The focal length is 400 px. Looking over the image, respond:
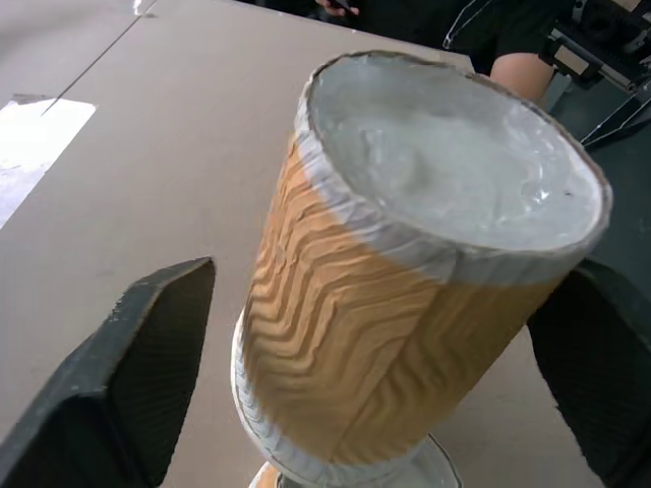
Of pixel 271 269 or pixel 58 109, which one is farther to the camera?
pixel 58 109

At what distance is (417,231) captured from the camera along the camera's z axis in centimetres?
5.5

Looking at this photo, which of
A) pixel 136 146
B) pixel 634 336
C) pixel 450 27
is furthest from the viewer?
pixel 450 27

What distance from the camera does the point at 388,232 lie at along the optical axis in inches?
2.16

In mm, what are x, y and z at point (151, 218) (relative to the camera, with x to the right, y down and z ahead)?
(-113, -18, 256)

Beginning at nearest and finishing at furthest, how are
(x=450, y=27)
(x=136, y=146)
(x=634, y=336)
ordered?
(x=634, y=336) → (x=136, y=146) → (x=450, y=27)

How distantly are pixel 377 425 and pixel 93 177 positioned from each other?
0.272 meters

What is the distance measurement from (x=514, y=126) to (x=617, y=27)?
189 mm

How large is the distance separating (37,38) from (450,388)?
0.467m

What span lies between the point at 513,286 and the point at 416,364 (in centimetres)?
2.0

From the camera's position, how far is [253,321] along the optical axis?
82 millimetres

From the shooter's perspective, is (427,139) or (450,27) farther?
(450,27)

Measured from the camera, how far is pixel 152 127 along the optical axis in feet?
1.028

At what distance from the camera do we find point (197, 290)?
0.084 m

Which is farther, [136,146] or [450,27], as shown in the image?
[450,27]

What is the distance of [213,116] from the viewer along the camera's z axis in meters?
0.334

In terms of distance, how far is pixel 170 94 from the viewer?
13.60 inches

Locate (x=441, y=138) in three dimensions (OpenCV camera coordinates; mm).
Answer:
(21, -20, 74)

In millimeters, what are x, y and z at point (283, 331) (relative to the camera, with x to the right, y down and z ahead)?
(-8, 16, 72)

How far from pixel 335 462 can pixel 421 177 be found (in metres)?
0.062

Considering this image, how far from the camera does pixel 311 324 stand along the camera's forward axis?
2.62 inches

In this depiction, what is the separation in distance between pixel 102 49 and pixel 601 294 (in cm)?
44.5

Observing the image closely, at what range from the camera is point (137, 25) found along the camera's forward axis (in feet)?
1.349
